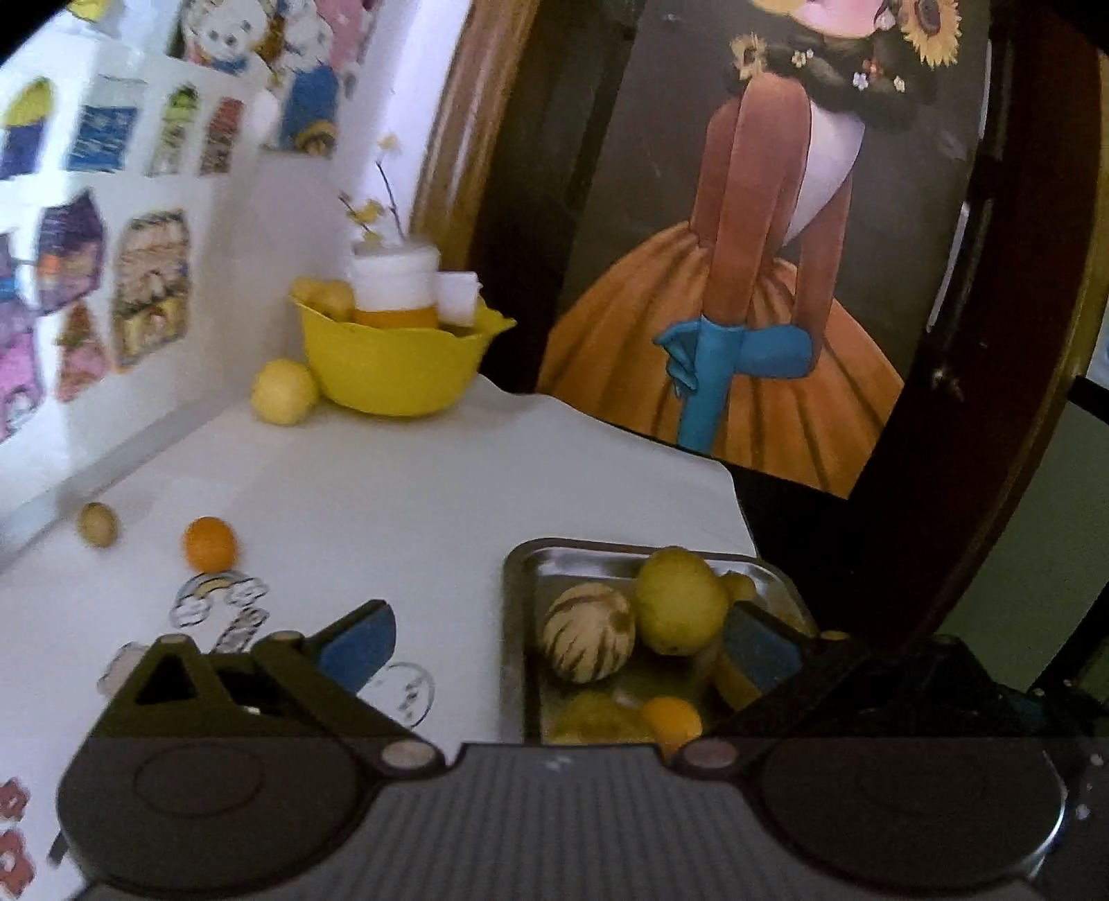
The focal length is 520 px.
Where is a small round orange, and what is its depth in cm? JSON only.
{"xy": [209, 543], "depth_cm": 23.3}
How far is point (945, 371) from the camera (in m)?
0.700
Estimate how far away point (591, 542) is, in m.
0.347
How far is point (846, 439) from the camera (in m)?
0.792
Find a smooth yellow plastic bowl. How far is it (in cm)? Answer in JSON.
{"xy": [371, 370], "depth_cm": 40.1}
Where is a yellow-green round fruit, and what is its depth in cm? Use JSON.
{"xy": [683, 601], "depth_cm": 26.9}
